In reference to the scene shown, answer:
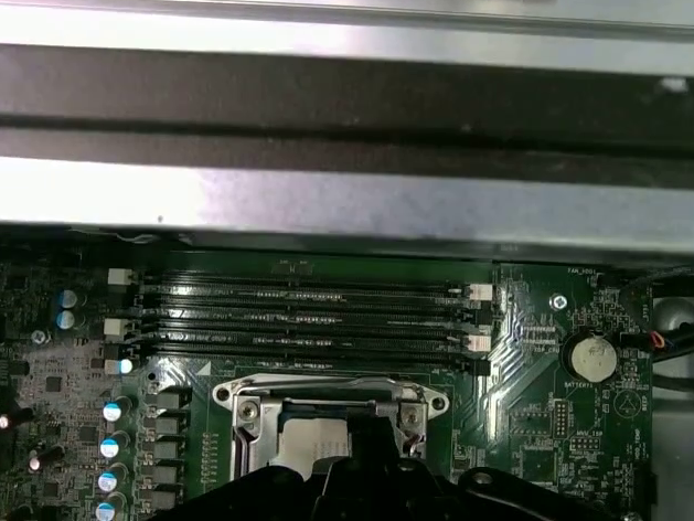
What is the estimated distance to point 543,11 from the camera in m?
0.227

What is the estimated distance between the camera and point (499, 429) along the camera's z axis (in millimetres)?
191

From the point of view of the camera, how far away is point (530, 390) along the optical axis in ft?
0.631

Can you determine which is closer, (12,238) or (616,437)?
(12,238)

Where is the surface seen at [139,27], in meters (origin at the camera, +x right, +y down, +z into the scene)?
(-0.107, -0.120, 0.223)

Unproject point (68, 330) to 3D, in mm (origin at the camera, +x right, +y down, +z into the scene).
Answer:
(-123, 31, 191)

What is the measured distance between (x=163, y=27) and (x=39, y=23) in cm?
6.3

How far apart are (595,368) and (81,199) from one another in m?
0.203

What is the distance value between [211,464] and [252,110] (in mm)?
184

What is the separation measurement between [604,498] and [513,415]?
2.12 inches

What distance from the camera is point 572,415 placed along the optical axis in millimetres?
192

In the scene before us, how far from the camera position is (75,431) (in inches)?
7.39

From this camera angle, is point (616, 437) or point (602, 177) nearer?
point (602, 177)

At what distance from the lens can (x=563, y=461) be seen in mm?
191

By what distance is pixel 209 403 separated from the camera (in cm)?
18.9

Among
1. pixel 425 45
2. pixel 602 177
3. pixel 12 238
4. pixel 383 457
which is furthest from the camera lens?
pixel 425 45

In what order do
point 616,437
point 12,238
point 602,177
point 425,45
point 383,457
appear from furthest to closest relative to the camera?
1. point 425,45
2. point 616,437
3. point 12,238
4. point 383,457
5. point 602,177

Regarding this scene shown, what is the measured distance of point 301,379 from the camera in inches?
7.44

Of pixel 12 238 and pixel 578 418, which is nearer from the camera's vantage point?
pixel 12 238

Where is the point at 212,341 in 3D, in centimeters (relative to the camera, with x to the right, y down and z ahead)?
(-5.9, 3.5, 19.0)

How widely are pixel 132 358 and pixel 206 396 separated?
0.116 ft

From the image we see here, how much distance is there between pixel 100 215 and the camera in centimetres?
4.5

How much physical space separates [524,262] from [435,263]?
0.132 feet
